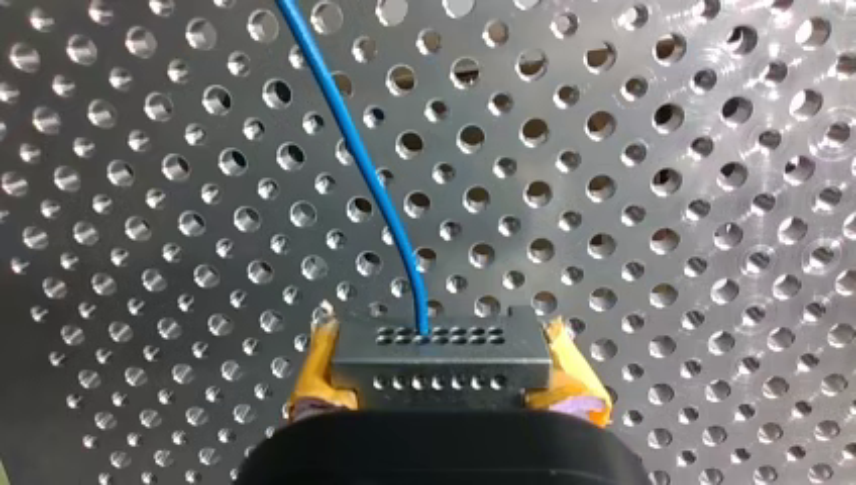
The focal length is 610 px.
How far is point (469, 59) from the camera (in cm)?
18.6
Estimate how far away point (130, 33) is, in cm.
19.1
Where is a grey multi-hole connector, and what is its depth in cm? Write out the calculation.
Position in the image: (467, 368)
Edge pixels: (333, 360), (547, 357)
Apparent size = sqrt((547 - 333)^2 + (360 - 357)^2) = 214 px
Actual size ≈ 4.0 cm
Distance from the camera = focal length * actual size / apparent size = 610 * 4.0 / 214 = 11.4 cm
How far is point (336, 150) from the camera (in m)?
0.199
